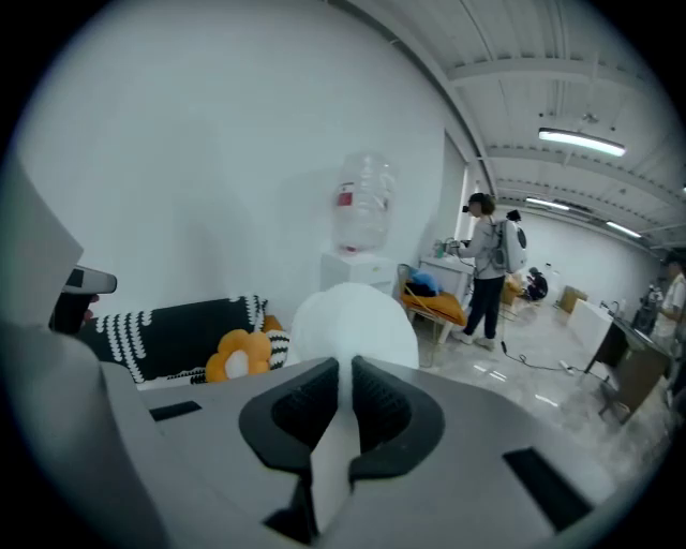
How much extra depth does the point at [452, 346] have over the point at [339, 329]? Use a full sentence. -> The additional distance from the camera to the point at [452, 346], beyond the point at [339, 329], is 1.33 meters.
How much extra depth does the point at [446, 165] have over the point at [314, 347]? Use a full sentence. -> The additional distance from the camera to the point at [446, 165], beyond the point at [314, 347], is 1.77 meters.
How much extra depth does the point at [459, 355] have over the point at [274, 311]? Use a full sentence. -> The additional distance from the camera to the point at [459, 355], beyond the point at [274, 311], is 0.52 meters.
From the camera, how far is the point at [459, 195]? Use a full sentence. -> Seen from the camera, the point at [459, 195] lies at a depth of 2.44 meters.
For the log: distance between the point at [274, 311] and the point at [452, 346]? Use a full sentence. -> Going straight from the point at [274, 311] to the point at [452, 346] covers 1.68 meters.
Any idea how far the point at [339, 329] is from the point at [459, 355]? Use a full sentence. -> As the crow flies, the point at [339, 329] to the point at [459, 355] is 1.77 meters.
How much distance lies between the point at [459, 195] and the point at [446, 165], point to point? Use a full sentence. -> Measured point to point, the point at [459, 195] and the point at [446, 165] are 0.82 meters apart.
